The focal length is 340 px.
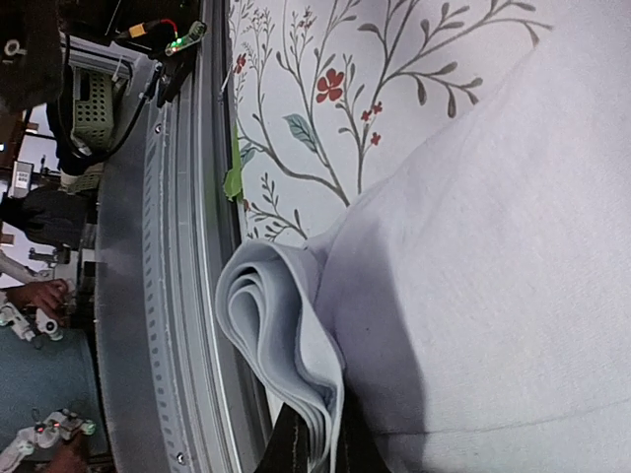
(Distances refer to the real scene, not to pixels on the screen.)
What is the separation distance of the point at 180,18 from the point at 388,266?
331mm

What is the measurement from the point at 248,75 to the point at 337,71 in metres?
0.07

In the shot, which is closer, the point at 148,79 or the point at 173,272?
the point at 173,272

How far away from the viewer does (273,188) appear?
143 mm

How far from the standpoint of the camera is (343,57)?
0.394 feet

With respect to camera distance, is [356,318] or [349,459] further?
[356,318]

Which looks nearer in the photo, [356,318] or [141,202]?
[356,318]

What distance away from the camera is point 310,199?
0.413 ft

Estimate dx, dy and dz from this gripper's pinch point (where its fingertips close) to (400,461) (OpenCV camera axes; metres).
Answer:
(0.020, 0.006, -0.023)

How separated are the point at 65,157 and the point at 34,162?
3.35m

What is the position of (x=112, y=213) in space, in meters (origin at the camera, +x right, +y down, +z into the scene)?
(-0.308, -0.032, 0.443)

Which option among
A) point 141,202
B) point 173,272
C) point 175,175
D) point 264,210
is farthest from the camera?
point 141,202

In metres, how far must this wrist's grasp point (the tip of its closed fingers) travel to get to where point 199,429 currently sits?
0.13

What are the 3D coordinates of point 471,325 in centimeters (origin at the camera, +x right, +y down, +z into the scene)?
(3.0, 1.8, 5.9)

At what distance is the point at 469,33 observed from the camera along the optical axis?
82 mm

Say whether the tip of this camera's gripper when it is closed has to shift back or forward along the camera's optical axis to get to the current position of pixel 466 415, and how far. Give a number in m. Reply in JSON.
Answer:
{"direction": "back", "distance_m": 0.036}

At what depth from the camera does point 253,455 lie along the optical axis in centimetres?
15.1

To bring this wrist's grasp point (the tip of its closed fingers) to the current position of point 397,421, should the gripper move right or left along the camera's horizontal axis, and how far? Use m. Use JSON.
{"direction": "right", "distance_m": 0.018}

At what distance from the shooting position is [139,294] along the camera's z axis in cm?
28.1

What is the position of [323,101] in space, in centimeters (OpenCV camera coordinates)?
(0.3, -5.2, 12.6)

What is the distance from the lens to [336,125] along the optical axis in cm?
12.0

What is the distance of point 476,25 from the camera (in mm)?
80

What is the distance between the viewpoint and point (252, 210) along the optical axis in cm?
15.3

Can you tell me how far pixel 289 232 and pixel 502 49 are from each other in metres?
0.10

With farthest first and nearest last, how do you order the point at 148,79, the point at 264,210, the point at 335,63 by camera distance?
1. the point at 148,79
2. the point at 264,210
3. the point at 335,63

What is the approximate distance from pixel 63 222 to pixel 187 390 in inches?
105.52

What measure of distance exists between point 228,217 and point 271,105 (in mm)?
77
